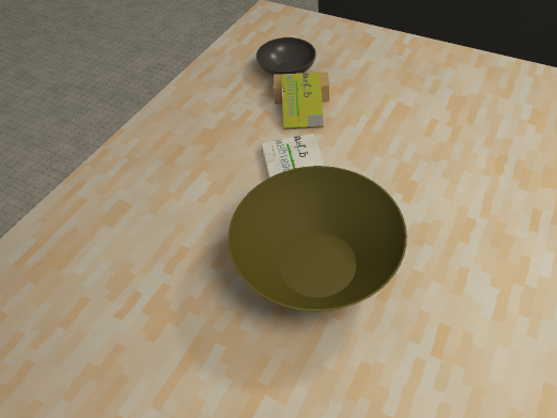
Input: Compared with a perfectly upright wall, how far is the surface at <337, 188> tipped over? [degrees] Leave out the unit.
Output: 34
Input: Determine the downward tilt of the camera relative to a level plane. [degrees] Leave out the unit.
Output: 51
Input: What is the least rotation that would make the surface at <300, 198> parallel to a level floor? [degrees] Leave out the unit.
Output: 53
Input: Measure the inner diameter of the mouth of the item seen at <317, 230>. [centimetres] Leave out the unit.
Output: 16.8
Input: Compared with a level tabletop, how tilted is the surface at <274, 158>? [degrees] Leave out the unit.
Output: 0
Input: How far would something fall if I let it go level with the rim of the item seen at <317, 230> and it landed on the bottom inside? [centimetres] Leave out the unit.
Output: 5.9
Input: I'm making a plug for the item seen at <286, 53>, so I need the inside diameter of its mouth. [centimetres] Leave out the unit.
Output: 8.5
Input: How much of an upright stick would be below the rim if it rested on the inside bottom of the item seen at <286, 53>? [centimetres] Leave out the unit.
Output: 2.7
